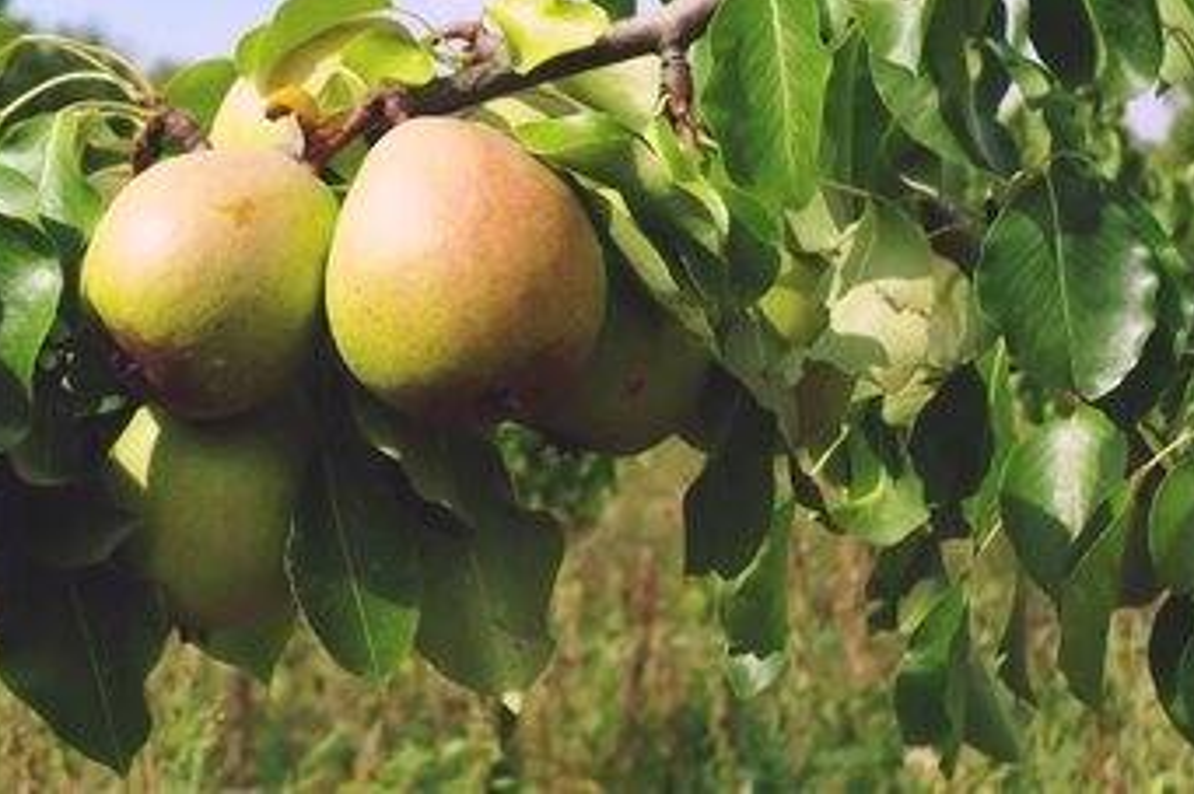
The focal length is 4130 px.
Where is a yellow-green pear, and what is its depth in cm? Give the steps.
Location: (463, 278)
Opposite edges: (414, 120), (502, 417)
Size in pixels = √((502 − 414)² + (417 − 120)²) = 310 px
Real size ≈ 7.0 cm
Depth = focal length × real size / size in pixels = 4130 × 7.0 / 310 = 93.3 cm
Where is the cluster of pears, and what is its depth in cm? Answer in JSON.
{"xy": [236, 358], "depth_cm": 93.6}
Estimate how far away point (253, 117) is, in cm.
99.6
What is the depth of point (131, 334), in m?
0.938
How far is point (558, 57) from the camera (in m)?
0.986
